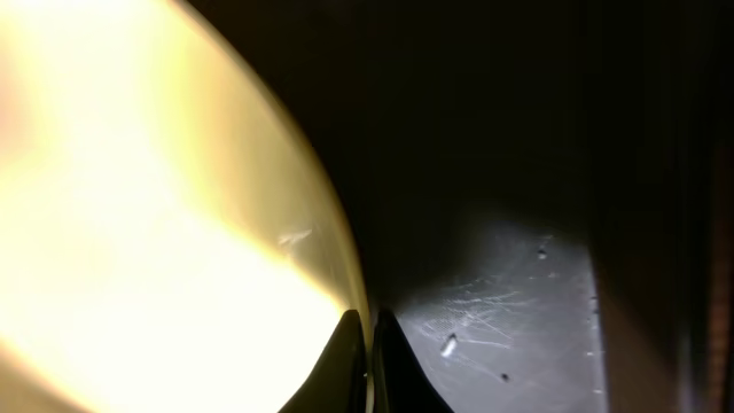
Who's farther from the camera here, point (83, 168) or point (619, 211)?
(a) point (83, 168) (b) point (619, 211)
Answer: (a)
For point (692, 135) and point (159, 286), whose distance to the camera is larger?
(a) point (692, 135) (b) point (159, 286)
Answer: (b)
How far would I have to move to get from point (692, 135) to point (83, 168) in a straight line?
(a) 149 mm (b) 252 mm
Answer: (a)
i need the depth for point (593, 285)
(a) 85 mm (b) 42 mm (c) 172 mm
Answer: (a)
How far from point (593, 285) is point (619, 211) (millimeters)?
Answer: 19 mm
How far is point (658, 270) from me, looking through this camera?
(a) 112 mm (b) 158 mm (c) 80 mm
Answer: (c)
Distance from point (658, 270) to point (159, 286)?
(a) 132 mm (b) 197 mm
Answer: (a)
